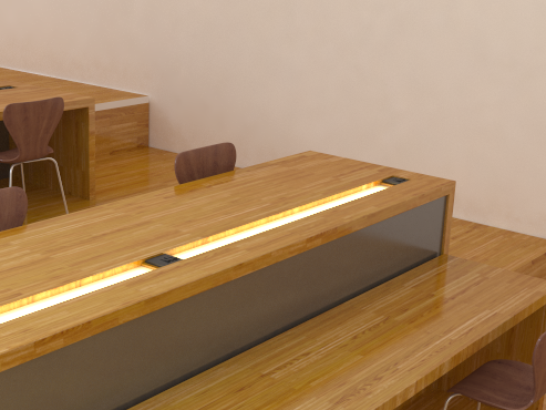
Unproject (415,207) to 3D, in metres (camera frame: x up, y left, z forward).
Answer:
(-0.01, -0.57, 3.95)

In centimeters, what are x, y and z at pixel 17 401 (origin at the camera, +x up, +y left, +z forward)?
(-49, 64, 243)

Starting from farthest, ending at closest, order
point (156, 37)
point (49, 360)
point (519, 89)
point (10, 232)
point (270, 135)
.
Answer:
1. point (156, 37)
2. point (270, 135)
3. point (519, 89)
4. point (10, 232)
5. point (49, 360)

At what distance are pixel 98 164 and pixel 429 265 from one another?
3.19 m

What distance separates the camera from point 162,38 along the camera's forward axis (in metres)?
6.94

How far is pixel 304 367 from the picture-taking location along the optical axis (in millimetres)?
3064

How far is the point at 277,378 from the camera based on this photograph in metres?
2.98

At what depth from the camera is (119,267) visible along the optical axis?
9.70ft

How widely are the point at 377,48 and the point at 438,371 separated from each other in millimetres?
3147

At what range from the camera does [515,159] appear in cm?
551

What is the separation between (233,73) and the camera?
6616mm

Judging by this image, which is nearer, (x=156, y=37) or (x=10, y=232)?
(x=10, y=232)

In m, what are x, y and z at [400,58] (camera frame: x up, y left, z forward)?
(0.87, -0.75, 5.83)

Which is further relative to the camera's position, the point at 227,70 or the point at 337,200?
the point at 227,70

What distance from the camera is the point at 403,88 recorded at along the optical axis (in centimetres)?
585

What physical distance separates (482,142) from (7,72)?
159 inches

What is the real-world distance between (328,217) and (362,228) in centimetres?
16

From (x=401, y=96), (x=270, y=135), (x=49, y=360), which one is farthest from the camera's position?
(x=270, y=135)

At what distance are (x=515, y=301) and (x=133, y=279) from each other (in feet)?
5.17

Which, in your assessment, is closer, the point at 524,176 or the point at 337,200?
the point at 337,200

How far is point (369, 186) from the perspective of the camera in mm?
4074

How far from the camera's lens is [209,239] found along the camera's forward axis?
3.29 metres

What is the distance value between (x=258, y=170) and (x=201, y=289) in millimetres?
1348
